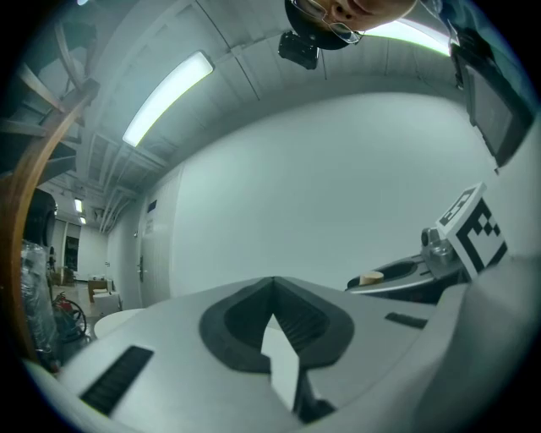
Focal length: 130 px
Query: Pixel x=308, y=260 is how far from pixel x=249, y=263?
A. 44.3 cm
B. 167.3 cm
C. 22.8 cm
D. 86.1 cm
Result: C
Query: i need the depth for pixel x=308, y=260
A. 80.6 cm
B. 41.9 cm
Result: B
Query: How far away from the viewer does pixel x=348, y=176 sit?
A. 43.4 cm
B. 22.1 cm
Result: A
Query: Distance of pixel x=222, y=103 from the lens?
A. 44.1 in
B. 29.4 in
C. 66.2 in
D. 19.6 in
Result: B
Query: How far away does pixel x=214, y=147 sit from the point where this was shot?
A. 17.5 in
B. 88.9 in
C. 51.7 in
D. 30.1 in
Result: D
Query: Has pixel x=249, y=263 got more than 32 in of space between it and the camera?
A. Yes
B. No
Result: B
